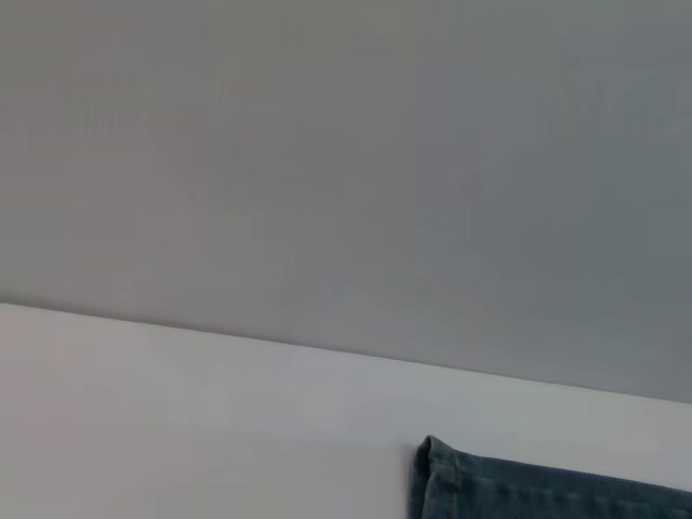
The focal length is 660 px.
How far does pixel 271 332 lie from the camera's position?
427mm

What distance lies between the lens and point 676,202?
378 millimetres

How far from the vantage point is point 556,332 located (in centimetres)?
43.6

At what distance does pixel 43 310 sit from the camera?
40.4 centimetres

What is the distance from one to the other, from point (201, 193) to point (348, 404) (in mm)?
152

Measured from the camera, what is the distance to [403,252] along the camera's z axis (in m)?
0.393

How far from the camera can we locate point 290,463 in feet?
1.159

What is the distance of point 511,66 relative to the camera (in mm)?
327

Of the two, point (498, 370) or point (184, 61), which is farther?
point (498, 370)

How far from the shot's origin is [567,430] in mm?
421

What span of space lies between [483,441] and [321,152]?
19.7 cm

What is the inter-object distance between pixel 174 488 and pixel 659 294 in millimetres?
310

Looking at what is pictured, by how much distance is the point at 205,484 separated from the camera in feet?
1.087

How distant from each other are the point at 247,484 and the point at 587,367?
0.251 metres

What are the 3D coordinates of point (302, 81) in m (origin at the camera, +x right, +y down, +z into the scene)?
(-0.018, -0.090, 0.327)

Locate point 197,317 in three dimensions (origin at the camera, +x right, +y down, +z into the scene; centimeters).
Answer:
(-8.9, 3.5, 41.7)

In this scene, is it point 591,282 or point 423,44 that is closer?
point 423,44

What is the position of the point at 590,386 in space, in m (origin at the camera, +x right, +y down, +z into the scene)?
(0.177, 0.087, 0.466)

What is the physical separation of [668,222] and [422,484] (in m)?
0.207

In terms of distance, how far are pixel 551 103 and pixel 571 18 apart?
0.042 metres

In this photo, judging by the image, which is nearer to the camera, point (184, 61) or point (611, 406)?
point (184, 61)
